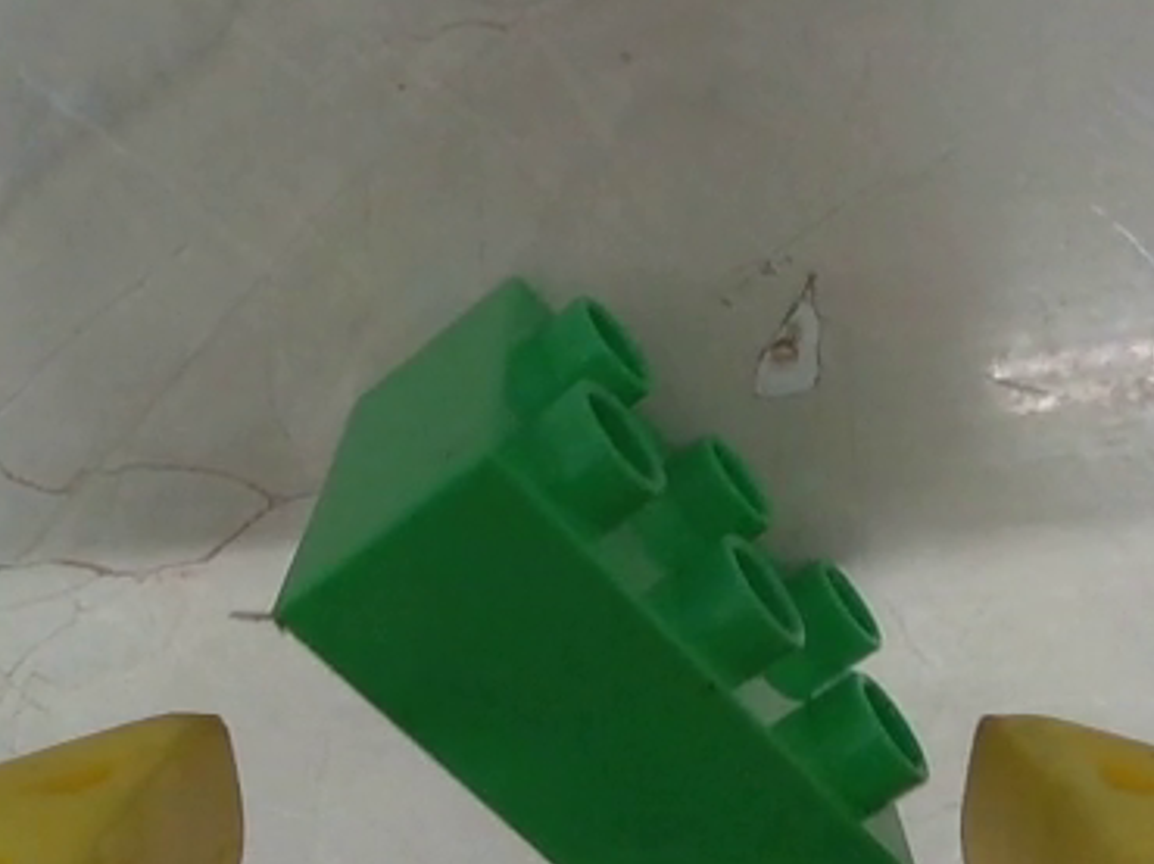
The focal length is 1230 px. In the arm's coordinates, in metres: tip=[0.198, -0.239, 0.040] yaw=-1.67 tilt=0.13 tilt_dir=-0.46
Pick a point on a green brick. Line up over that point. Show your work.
Green brick: at (544, 587)
Where the gripper would land: (604, 782)
Offset right in the image ~ -0.004 m
Offset up in the image ~ 0.022 m
Image right, in the arm's axes = (cos(yaw), sin(yaw)) = (cos(-1.67), sin(-1.67)) = (-0.099, -0.995)
Image up, in the arm's axes = (-sin(yaw), cos(yaw)) = (0.995, -0.099)
Move = offset right * image right + offset up * image up = -0.004 * (-0.099, -0.995) + 0.022 * (0.995, -0.099) = (0.022, 0.002) m
Goal = tip + move = (0.198, -0.239) + (0.022, 0.002) = (0.220, -0.237) m
Distance to move = sqrt(0.022**2 + 0.002**2) = 0.022 m
Lined up before the move (within 0.02 m)? 0.022 >= 0.02, so no
